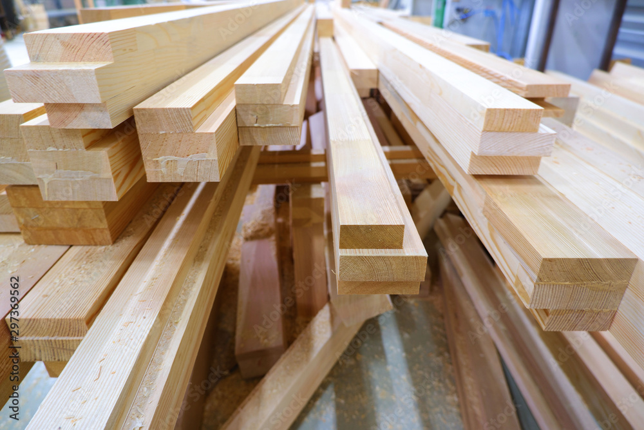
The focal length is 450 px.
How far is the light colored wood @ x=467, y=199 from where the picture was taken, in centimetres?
66.0

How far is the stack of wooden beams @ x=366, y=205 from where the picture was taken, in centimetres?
54.1

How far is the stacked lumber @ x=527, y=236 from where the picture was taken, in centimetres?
50.3

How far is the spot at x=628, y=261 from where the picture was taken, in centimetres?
47.2

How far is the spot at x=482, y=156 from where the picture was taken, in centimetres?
58.3

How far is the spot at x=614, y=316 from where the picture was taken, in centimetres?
51.1

